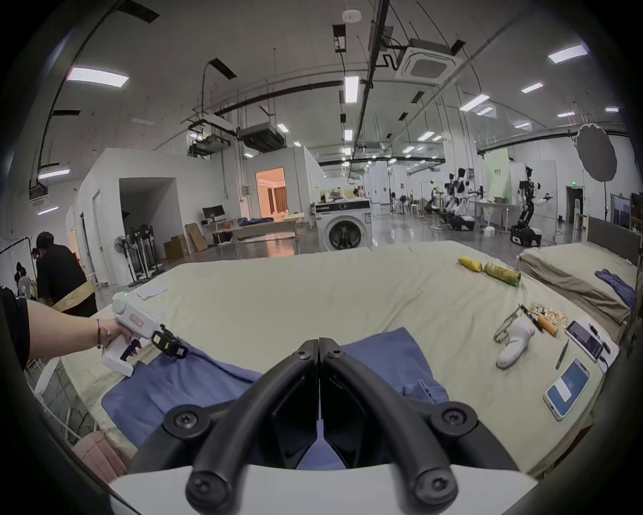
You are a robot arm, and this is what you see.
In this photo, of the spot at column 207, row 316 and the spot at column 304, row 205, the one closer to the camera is the spot at column 207, row 316.
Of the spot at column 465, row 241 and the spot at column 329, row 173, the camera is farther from the spot at column 329, row 173.
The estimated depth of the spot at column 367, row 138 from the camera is 727 centimetres.
